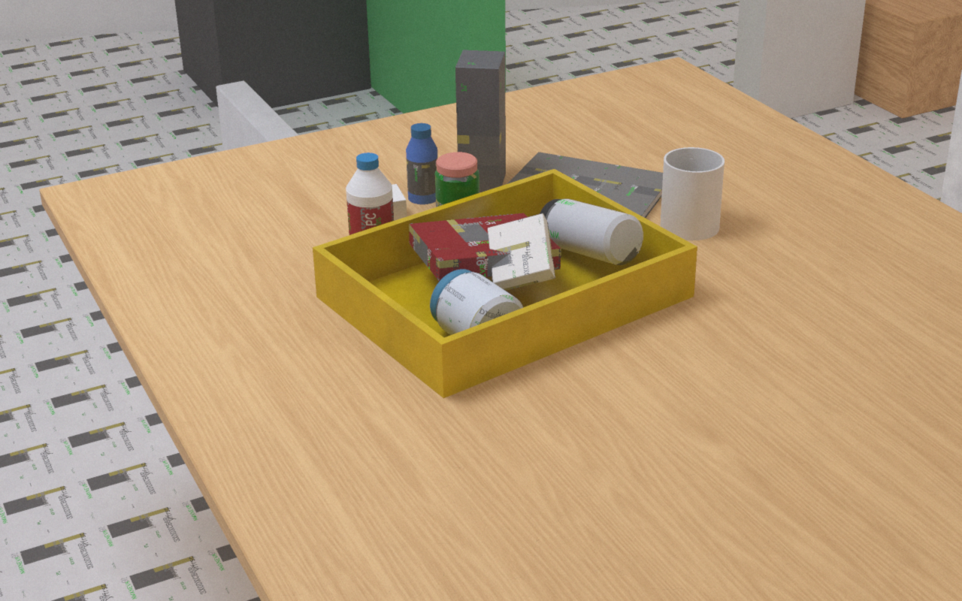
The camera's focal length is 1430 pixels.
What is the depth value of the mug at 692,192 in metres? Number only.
1.98

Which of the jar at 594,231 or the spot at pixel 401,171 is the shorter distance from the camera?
jar at 594,231

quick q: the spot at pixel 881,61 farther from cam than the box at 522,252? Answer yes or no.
yes

